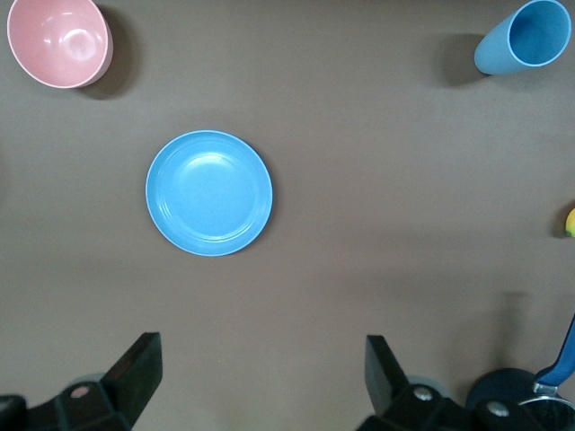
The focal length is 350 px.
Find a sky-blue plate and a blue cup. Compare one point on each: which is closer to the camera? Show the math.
Sky-blue plate: pixel (207, 192), depth ~ 55.9 cm
Blue cup: pixel (526, 36), depth ~ 48.5 cm
Compare the depths: 48.5 < 55.9
Closer to the camera: blue cup
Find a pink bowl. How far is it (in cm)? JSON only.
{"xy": [59, 40], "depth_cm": 50.6}
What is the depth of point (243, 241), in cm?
55.8
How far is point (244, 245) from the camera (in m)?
0.555
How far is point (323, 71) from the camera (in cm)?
52.8
